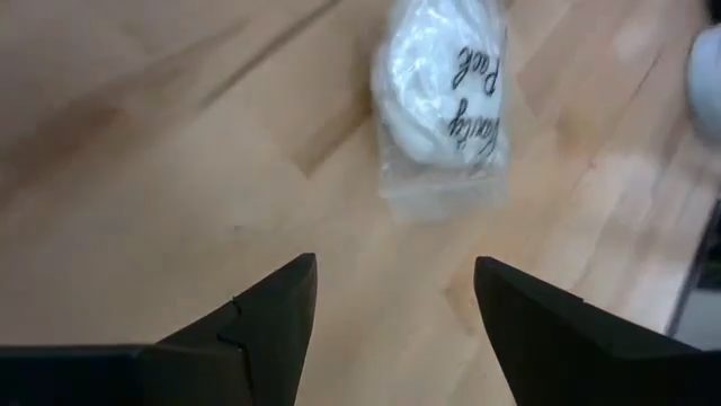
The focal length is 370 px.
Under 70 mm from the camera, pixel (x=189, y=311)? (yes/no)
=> no
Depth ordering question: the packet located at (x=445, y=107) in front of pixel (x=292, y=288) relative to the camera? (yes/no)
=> no
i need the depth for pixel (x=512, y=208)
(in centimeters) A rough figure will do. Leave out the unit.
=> 20
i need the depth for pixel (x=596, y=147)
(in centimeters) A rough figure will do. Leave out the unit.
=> 25
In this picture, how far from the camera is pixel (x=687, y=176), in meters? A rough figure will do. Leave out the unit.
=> 0.34
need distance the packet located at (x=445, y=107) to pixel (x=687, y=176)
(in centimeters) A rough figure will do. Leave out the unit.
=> 34
